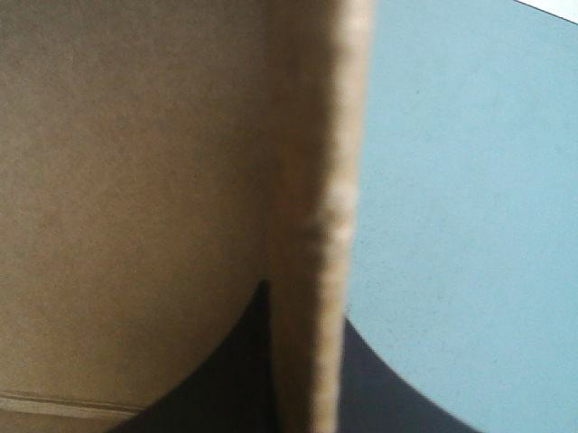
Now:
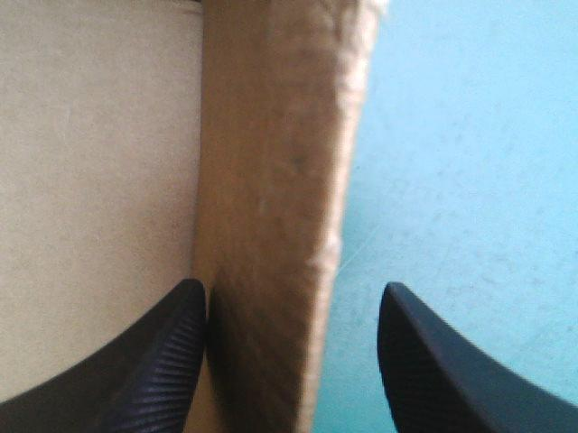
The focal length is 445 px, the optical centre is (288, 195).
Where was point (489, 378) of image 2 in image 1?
on the gripper
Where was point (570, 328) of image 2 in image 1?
[366, 243]
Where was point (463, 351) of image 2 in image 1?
on the gripper
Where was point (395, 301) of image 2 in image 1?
on the gripper
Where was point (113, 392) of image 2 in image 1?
on the gripper
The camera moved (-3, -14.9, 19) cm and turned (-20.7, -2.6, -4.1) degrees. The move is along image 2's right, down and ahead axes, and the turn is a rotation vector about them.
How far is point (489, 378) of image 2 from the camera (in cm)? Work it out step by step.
Match in image 1: it moves with the camera, so can't triangulate
Estimated depth ≈ 7.6 cm
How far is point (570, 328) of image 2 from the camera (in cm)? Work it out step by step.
Match in image 1: (366, 243)
Lens distortion: small
Without the rotation = (366, 243) rotated by (20.7, 2.6, 4.1) degrees = (392, 86)
Shift in y = 86 - 328 = -242 px
Pixels from centre = 86 - 195 = -109 px
Depth = (focal length * move down - pixels from centre * move ahead) / shift = (445 * (-14.9) - (-109) * 19) / (-242) = (-6630.5 - (-2071)) / (-242) = -4559.5 / (-242) = 18.8 cm
